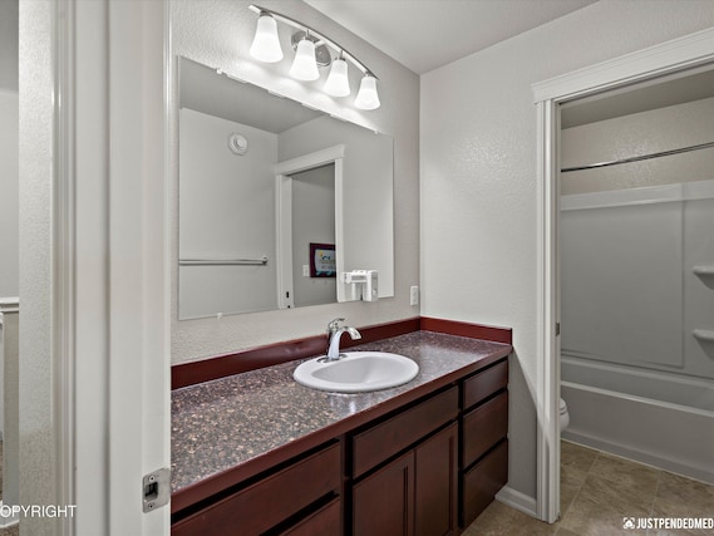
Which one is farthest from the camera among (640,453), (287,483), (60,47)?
(640,453)

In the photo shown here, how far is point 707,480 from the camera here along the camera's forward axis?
2.23 meters

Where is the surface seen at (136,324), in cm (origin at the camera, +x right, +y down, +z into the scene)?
(-31, 8, 53)

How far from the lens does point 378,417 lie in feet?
4.07

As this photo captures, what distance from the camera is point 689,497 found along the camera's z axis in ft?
6.86

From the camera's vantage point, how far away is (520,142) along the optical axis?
2.00m

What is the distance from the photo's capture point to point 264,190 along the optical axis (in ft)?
5.23

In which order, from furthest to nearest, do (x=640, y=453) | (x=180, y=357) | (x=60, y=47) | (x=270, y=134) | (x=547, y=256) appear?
(x=640, y=453) > (x=547, y=256) > (x=270, y=134) > (x=180, y=357) > (x=60, y=47)

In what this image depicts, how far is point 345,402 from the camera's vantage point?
1221 millimetres

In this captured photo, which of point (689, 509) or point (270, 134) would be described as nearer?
point (270, 134)

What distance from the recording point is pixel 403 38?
2005mm

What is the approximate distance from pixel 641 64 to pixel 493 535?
83.8 inches

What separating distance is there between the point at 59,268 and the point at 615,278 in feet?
11.4

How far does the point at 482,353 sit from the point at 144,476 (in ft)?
5.29

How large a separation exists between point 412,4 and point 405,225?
108cm

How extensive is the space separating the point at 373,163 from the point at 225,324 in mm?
1154

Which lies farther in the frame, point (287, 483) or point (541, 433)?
point (541, 433)

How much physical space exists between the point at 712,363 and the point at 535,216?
73.9 inches

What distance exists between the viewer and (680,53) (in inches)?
62.4

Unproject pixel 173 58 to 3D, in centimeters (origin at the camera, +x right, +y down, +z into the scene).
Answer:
(-63, -72, 132)

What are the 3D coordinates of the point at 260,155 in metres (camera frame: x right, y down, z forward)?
(-0.40, -0.46, 1.59)

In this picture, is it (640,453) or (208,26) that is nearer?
(208,26)

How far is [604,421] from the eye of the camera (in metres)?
2.58
